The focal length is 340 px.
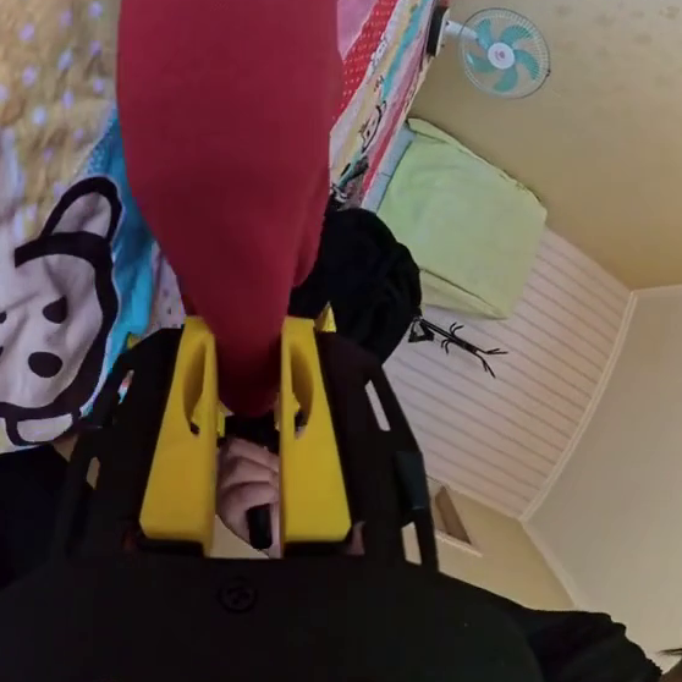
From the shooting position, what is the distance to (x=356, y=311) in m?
0.473

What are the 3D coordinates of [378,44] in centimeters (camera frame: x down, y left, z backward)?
(-53.5, -10.3, -50.1)

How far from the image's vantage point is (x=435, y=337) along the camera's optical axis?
254.2 cm

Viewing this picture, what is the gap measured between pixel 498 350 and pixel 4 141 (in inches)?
110.35

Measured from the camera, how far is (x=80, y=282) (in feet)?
0.506

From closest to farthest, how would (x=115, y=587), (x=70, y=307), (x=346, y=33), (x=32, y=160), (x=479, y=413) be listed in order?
1. (x=115, y=587)
2. (x=32, y=160)
3. (x=70, y=307)
4. (x=346, y=33)
5. (x=479, y=413)

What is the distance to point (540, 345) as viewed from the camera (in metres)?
2.537

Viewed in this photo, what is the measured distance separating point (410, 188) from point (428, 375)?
1318mm

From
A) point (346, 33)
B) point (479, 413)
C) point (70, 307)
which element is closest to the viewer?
point (70, 307)

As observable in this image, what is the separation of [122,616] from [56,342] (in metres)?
0.178

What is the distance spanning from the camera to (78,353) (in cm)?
17.2

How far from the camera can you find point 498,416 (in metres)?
2.624

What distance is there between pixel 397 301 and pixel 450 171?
201.2 cm

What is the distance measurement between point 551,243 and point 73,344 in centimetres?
299.0

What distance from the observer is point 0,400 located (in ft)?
0.419

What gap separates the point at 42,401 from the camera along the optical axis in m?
0.157

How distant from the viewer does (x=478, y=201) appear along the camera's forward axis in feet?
7.022

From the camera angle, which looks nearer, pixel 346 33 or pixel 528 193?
pixel 346 33

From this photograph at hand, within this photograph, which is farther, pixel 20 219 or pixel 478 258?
pixel 478 258

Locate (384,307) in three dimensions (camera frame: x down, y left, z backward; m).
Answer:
(-0.046, -0.062, -0.487)

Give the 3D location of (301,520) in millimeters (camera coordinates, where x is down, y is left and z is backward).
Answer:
(37, 7, -66)

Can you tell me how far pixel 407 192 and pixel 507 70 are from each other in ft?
3.576

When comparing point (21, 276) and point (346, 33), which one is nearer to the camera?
point (21, 276)
